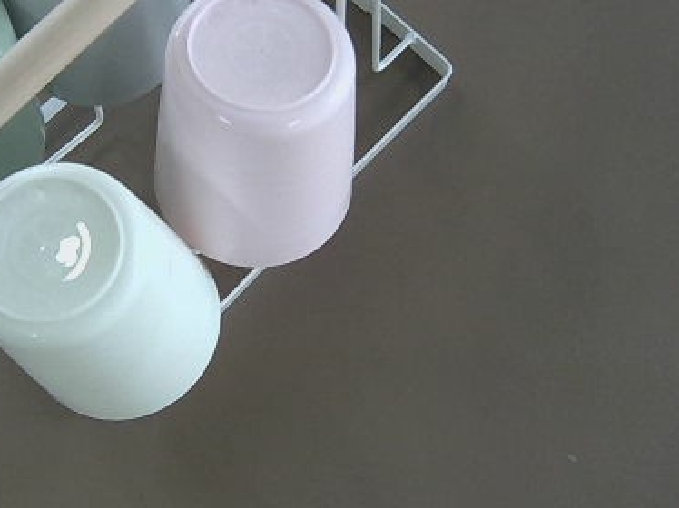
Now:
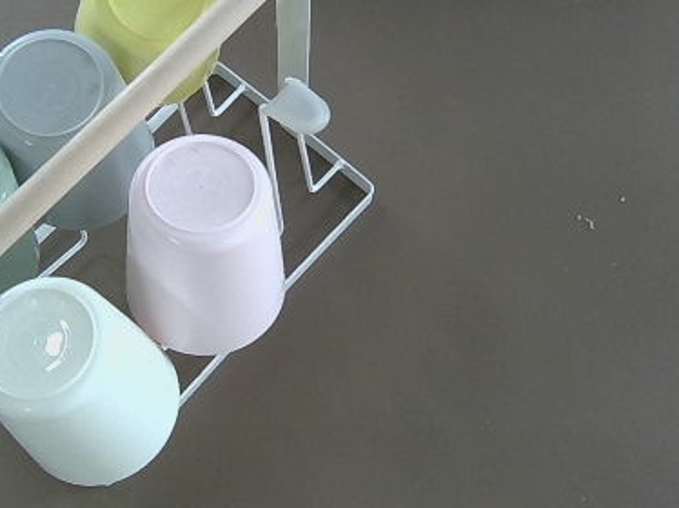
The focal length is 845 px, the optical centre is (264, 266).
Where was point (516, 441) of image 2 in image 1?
[608, 377]
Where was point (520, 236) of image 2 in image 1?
[624, 134]
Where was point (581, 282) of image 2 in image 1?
out of view
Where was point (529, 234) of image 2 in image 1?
[635, 132]
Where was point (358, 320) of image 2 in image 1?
[426, 228]
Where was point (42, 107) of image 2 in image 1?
out of view
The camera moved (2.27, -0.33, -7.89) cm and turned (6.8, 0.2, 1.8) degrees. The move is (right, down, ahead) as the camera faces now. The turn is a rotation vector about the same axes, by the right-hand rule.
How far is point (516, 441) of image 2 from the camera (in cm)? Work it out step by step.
Match in image 1: (608, 377)
Lens distortion: small
Without the rotation = (608, 377) rotated by (-6.8, -0.2, -1.8) degrees = (617, 470)
Shift in x = 617 - 516 = 101 px
Pixels from centre = 617 - 264 = 353 px
Depth = (focal length * move right - pixels from centre * move ahead) / shift = (845 * 2.27 - 353 * (-7.89)) / 101 = (1918.15 - (-2785.17)) / 101 = 4703.32 / 101 = 46.6 cm
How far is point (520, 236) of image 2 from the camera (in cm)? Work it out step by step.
Match in image 1: (624, 134)
Lens distortion: small
Without the rotation = (624, 134) rotated by (-6.8, -0.2, -1.8) degrees = (613, 224)
Shift in x = 613 - 520 = 93 px
Pixels from centre = 613 - 264 = 349 px
Depth = (focal length * move right - pixels from centre * move ahead) / shift = (845 * 2.27 - 349 * (-7.89)) / 93 = (1918.15 - (-2753.61)) / 93 = 4671.76 / 93 = 50.2 cm
